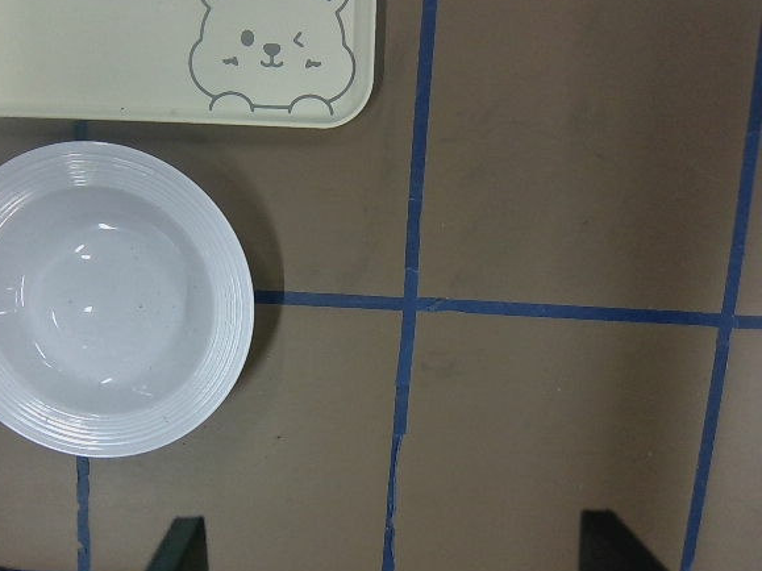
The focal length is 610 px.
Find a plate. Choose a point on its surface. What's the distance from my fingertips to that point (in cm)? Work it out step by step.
Where the fingertips would meet: pixel (388, 526), depth ~ 16.0 cm
Plate: pixel (94, 292), depth ~ 45.3 cm
Forward = object depth - fingertip depth = 45.3 - 16.0 = 29.3 cm
Right of the fingertips ~ -19.6 cm
Down from the fingertips ~ -6.8 cm
Straight-line distance = sqrt(forward**2 + right**2 + down**2) = sqrt(29.3**2 + (-19.6)**2 + (-6.8)**2) = 35.9 cm
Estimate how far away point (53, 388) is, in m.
0.447
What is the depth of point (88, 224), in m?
0.438
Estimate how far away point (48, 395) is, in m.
0.445
